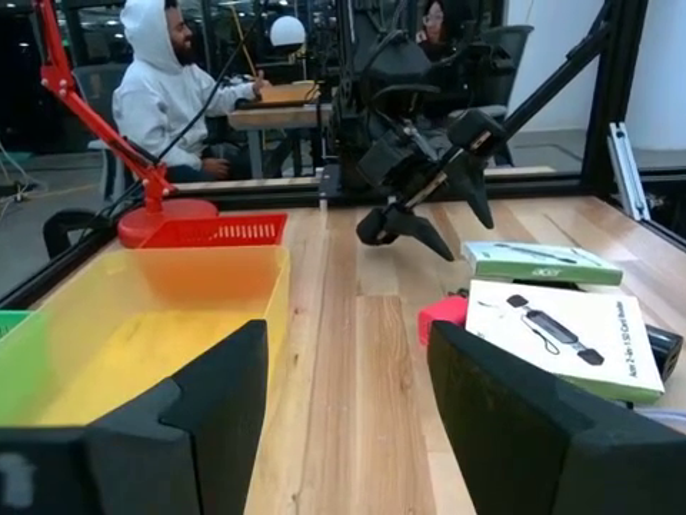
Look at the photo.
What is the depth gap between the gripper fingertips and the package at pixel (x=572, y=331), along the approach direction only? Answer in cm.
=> I'd say 19.1 centimetres.
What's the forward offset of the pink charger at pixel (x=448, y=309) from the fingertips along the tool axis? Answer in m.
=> 0.246 metres ahead.
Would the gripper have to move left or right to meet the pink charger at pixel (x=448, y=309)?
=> Confirmed: right.
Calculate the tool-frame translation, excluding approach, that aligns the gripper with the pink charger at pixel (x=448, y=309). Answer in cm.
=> Shift 10.2 centimetres to the right and 11.0 centimetres down.
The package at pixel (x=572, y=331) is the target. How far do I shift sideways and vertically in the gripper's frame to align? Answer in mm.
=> Aligning the claw with the package at pixel (x=572, y=331) in the tool frame takes 173 millimetres to the right and 100 millimetres down.
